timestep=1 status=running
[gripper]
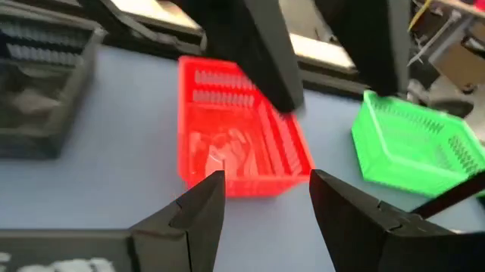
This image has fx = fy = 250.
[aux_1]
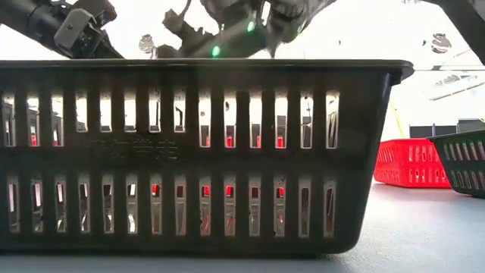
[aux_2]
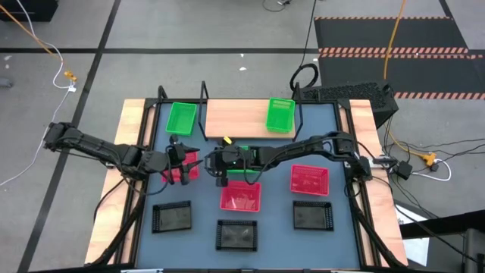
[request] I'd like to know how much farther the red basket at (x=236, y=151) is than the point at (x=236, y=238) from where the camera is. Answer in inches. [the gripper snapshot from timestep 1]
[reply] ~2.4 inches
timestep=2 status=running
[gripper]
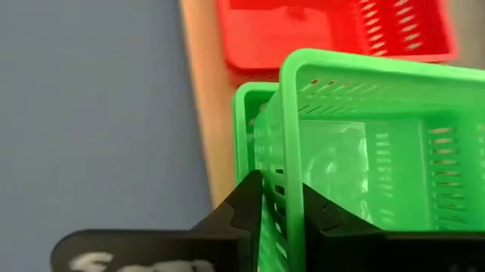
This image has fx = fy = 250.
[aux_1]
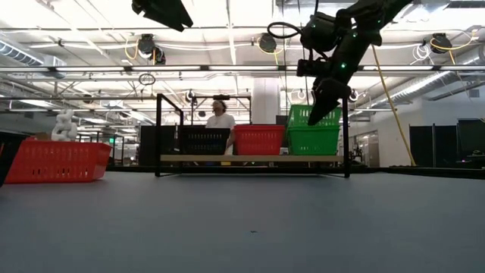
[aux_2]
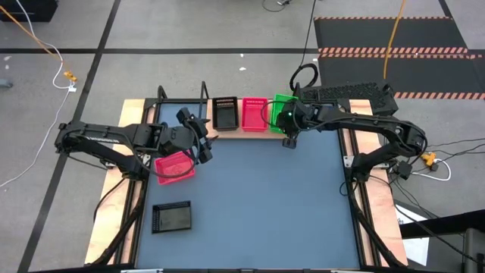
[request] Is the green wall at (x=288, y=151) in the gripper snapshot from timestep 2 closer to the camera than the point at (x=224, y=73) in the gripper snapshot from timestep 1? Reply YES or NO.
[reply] YES
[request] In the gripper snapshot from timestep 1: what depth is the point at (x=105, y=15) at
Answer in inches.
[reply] ~11.6 inches
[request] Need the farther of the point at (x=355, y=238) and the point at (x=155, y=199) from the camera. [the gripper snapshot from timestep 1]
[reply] the point at (x=155, y=199)
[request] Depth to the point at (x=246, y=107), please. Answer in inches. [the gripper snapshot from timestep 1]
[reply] ~12.3 inches
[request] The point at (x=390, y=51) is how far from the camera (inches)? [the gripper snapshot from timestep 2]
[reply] ~7.8 inches
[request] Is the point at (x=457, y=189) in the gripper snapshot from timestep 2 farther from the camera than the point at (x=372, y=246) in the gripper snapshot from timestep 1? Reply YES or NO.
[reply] YES
